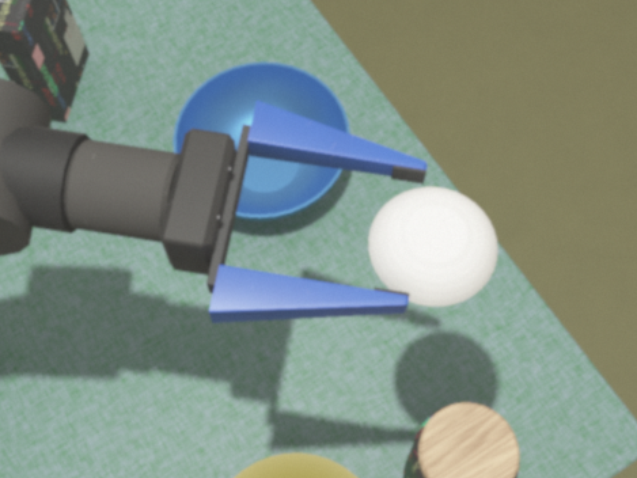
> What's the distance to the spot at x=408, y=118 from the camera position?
Roughly 172.1 cm.
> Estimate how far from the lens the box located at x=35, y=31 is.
Roughly 91.6 cm.
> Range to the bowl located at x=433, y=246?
Roughly 58.0 cm.
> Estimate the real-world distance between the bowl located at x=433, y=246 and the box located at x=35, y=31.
Roughly 52.6 cm.
